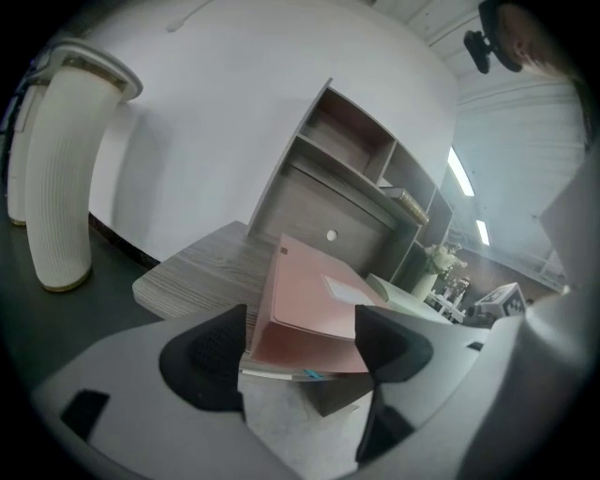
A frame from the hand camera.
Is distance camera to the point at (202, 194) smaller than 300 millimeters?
nope
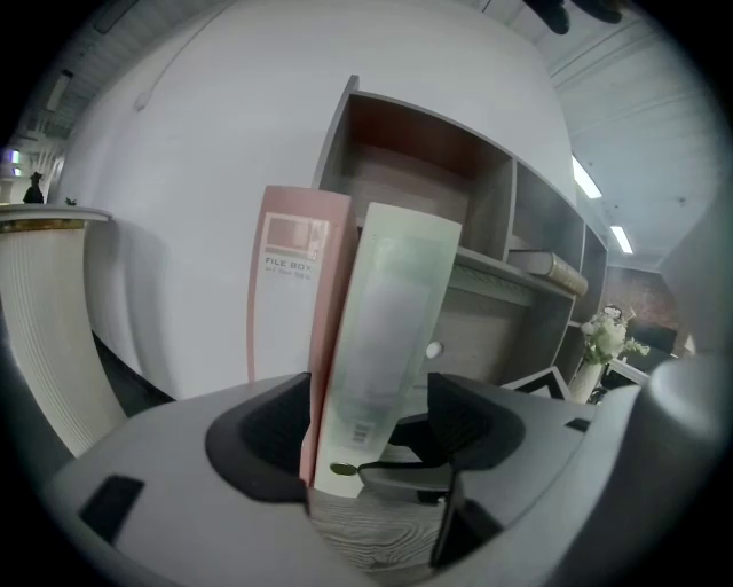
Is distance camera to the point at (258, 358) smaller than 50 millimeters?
nope
